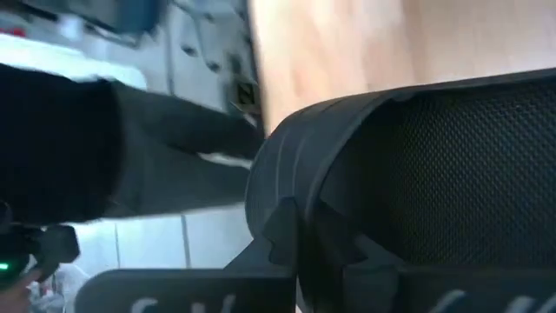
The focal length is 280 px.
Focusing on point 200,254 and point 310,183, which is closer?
point 310,183

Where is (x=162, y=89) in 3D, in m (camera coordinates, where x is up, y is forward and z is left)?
(0.621, 2.509, 1.004)

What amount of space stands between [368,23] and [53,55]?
9.268 feet

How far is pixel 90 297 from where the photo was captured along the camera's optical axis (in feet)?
0.113

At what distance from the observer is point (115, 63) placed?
267.9 centimetres

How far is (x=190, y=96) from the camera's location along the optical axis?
216.7 cm

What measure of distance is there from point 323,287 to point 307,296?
0.047ft

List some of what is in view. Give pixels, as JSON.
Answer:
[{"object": "black slide", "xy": [418, 165]}]

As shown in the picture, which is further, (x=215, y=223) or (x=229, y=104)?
(x=215, y=223)

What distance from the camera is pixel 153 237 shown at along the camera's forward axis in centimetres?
287.9

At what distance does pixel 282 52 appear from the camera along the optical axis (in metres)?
0.362

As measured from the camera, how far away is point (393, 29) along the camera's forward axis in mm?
263

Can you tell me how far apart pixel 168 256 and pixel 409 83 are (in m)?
2.836

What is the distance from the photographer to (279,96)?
1.208 ft

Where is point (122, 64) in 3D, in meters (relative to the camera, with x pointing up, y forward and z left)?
(0.965, 2.872, 1.575)

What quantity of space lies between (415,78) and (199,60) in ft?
6.698

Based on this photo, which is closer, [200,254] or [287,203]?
[287,203]

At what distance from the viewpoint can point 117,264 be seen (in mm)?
3483
